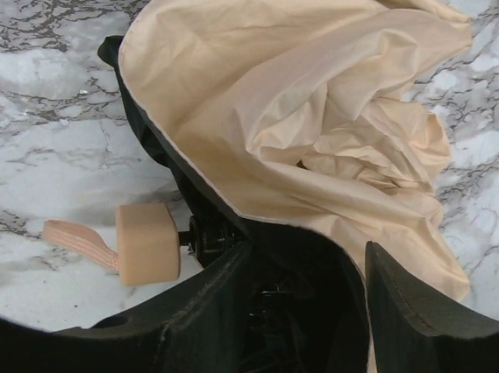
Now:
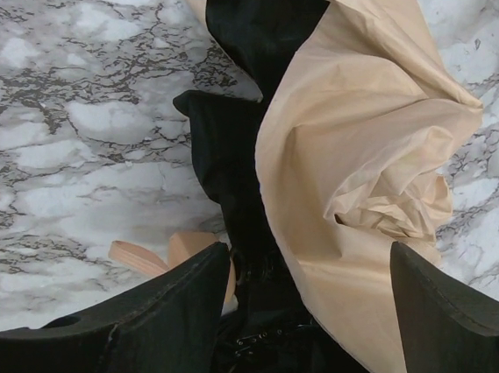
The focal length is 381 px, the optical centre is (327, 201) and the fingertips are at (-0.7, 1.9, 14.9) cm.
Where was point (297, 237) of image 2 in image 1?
[235, 185]
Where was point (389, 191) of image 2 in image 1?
[342, 117]
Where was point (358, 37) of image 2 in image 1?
out of view
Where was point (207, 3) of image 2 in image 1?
out of view
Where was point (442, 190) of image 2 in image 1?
[436, 132]
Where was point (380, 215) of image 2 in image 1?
[358, 164]
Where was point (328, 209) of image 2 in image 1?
[254, 141]
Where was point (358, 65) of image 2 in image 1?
out of view
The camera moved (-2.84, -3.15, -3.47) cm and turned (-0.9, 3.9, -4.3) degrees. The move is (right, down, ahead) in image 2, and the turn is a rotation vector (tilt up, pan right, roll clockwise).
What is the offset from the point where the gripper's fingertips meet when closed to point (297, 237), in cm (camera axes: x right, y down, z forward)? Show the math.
Match in image 1: (235, 185)
Lens distortion: small
Without the rotation = (235, 185) rotated by (0.9, -3.9, 4.3) degrees = (209, 171)
Disparity in x = 209 - 297 = -88 px
Pixels from centre = 209 - 327 = -118 px
Depth = (focal length × move right - pixels from centre × move ahead) / disparity = (381 × (-2.84) - (-118) × (-3.47)) / (-88) = (-1082.04 - 409.46) / (-88) = -1491.5 / (-88) = 16.9 cm
Right of the camera = (x - centre x) × depth / focal length = (297 - 327) × 16.9 / 381 = -1.3 cm
Down from the camera = (y - centre y) × depth / focal length = (237 - 201) × 16.9 / 381 = 1.6 cm
Offset = (right, down, depth) - fingertips = (-1.3, 1.6, 16.9) - (-0.7, 1.9, 14.9) = (-0.6, -0.3, 2.0) cm
Between the fingers? no
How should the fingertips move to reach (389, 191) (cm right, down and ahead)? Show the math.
Match in image 1: (342, 117)
Lens distortion: small
Without the rotation = (342, 117) rotated by (0.9, -3.9, 4.3) degrees = (323, 111)
Disparity in y = 111 - 191 = -80 px
Pixels from centre = 111 - 201 = -90 px
Depth = (focal length × move down - pixels from centre × move ahead) / disparity = (381 × (-3.15) - (-90) × (-3.47)) / (-80) = (-1200.15 - 312.3) / (-80) = -1512.45 / (-80) = 18.9 cm
Right of the camera = (x - centre x) × depth / focal length = (389 - 327) × 18.9 / 381 = 3.1 cm
Down from the camera = (y - centre y) × depth / focal length = (191 - 201) × 18.9 / 381 = -0.5 cm
Offset = (right, down, depth) - fingertips = (3.1, -0.5, 18.9) - (-0.7, 1.9, 14.9) = (3.8, -2.4, 4.0) cm
Between the fingers? no
